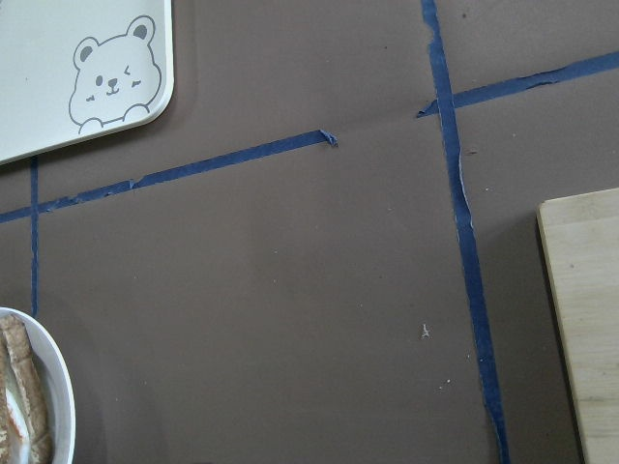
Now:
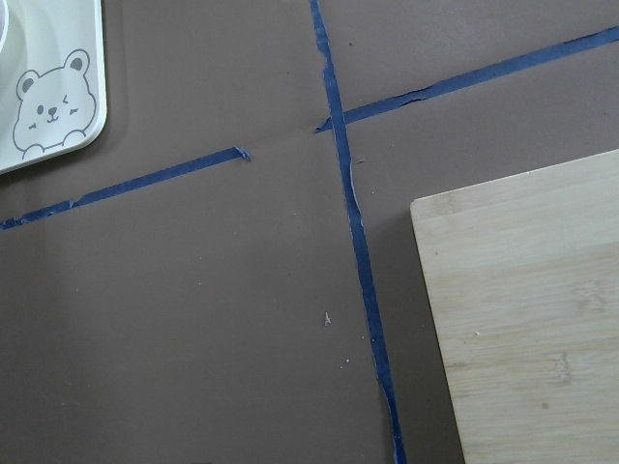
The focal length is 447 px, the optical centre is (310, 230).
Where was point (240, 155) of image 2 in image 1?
[326, 139]
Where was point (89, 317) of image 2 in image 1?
[148, 309]
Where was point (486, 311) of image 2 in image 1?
out of view
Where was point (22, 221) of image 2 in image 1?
[77, 201]
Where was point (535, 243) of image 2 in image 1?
out of view
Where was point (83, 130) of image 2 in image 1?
[146, 105]
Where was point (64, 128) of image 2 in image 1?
[125, 101]
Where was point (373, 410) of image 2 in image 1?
[478, 440]
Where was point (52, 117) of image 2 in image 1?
[112, 89]
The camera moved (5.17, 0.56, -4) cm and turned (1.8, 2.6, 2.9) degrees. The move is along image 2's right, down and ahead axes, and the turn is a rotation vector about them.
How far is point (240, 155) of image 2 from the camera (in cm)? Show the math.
Same point in image 1: (326, 139)
Lens distortion: small
With the camera's turn undone = (326, 139) rotated by (-1.8, -2.6, -2.9) degrees = (301, 153)
Disparity in x = 301 − 240 = 61 px
Pixels from centre = 301 − 310 = -9 px
Depth = (focal length × move right − pixels from centre × move ahead) / disparity = (447 × 5.17 − (-9) × (-4)) / 61 = (2310.99 − 36) / 61 = 2274.99 / 61 = 37.3 cm
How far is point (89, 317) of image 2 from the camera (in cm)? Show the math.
Same point in image 1: (148, 309)
Lens distortion: small
With the camera's turn undone = (148, 309) rotated by (-1.8, -2.6, -2.9) degrees = (128, 334)
Disparity in x = 128 − 89 = 39 px
Pixels from centre = 128 − 310 = -182 px
Depth = (focal length × move right − pixels from centre × move ahead) / disparity = (447 × 5.17 − (-182) × (-4)) / 39 = (2310.99 − 728) / 39 = 1582.99 / 39 = 40.6 cm
